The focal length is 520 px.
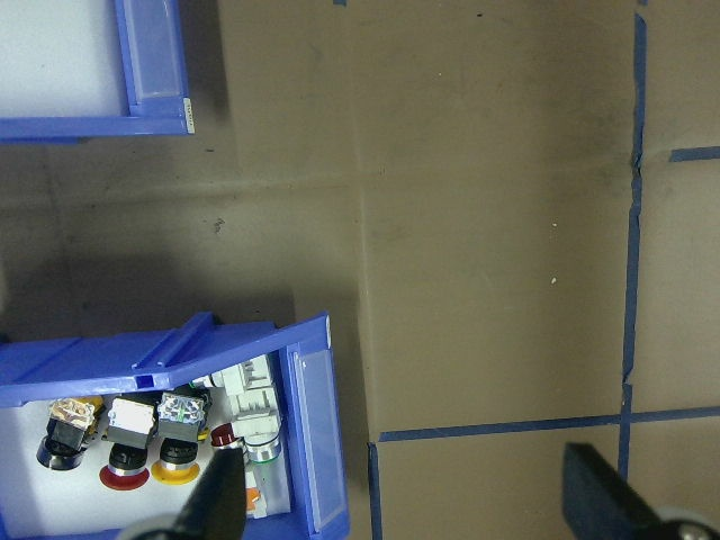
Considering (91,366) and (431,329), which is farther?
(431,329)

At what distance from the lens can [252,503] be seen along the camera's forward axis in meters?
0.440

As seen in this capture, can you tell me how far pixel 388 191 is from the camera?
1.416 feet

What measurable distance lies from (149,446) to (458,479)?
0.920ft

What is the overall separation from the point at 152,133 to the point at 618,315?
40.6 centimetres

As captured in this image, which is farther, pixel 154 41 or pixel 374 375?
pixel 374 375

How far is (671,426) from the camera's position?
19.19 inches

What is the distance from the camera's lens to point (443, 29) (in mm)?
405

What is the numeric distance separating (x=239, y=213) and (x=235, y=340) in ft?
0.347

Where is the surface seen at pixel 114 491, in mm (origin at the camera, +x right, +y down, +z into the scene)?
(-219, 194, 453)

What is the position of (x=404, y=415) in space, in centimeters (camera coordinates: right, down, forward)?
(3.7, 13.5, 47.9)

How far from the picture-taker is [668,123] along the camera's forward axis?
0.424 m

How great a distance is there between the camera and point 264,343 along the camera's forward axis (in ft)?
1.169

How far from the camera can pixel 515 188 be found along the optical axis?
434 millimetres

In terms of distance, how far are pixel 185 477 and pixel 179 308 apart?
0.140m

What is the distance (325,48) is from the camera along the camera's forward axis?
40.6 cm

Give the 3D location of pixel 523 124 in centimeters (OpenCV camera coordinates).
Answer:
(12.9, -11.8, 42.2)

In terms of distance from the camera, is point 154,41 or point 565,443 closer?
point 154,41

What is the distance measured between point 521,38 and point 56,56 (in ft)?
1.144

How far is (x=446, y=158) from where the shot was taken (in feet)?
1.400

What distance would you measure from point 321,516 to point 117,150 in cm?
33.0
